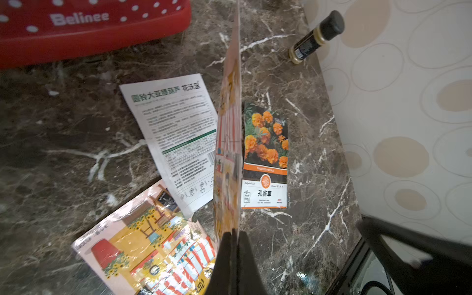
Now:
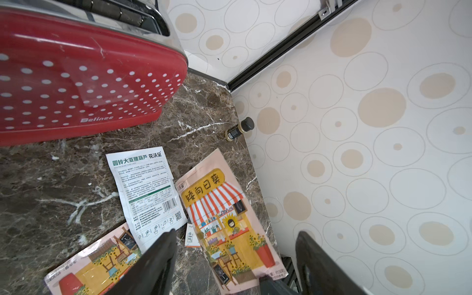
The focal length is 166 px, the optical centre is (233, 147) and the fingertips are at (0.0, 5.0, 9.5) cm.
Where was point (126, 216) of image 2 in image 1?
[161, 171]
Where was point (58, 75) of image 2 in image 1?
out of view
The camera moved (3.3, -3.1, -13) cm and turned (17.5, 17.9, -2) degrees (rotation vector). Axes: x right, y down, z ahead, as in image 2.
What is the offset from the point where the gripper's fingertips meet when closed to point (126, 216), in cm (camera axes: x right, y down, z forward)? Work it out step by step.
Same point in image 1: (161, 171)
Lens distortion: small
With the camera's turn undone = (161, 171) rotated by (-17.5, -17.9, 2) degrees = (70, 236)
Parallax in x = 70 - 126 = -56 px
Pixels from centre = 70 - 233 = -163 px
Depth = (focal length × move right - pixels from centre × move ahead) / parallax = (166 × 3.3 - (-163) × (-13)) / (-56) = (547.8 - 2119) / (-56) = -1571.2 / (-56) = 28.1 cm
Right of the camera ≈ -18.3 cm
Down from the camera ≈ 10.9 cm
Offset = (right, down, depth) - fingertips = (-18.3, 10.9, 28.1) - (0.0, 5.0, 9.5) = (-18.3, 5.9, 18.6) cm
Between the fingers? no
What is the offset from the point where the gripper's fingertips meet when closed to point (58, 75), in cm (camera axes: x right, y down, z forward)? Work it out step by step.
Same point in image 1: out of view, so can't triangulate
Depth by eye ≈ 15.6 cm
Right of the camera ≈ -16.6 cm
Down from the camera ≈ -6.4 cm
Offset = (right, down, depth) - fingertips = (-16.6, -6.4, 15.6) - (0.0, 5.0, 9.5) = (-16.6, -11.4, 6.1) cm
Between the fingers? no
